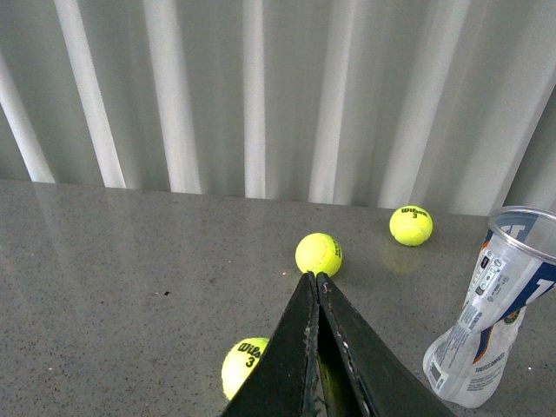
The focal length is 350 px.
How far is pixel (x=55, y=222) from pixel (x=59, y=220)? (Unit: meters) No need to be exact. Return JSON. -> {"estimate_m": 0.01}
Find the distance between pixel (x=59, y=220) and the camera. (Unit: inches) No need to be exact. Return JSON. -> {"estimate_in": 24}
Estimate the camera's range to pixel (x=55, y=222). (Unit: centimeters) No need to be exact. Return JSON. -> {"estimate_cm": 60}
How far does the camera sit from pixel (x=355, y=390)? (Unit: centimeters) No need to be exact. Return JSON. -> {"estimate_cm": 6}
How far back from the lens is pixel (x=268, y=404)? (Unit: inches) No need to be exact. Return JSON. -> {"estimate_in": 2}
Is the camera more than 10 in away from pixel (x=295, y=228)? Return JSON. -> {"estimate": true}
